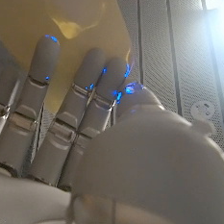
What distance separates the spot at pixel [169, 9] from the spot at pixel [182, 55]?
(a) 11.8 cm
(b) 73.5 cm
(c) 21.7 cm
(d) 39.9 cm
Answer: d
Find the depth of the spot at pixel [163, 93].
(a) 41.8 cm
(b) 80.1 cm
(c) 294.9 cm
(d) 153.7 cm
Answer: d
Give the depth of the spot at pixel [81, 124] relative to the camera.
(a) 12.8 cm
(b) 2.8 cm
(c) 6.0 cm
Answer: a
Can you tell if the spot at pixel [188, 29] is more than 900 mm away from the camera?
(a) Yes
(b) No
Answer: a
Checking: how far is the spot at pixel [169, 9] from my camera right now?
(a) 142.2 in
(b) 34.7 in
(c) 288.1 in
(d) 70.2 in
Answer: d
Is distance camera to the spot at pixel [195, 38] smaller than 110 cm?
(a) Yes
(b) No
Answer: b
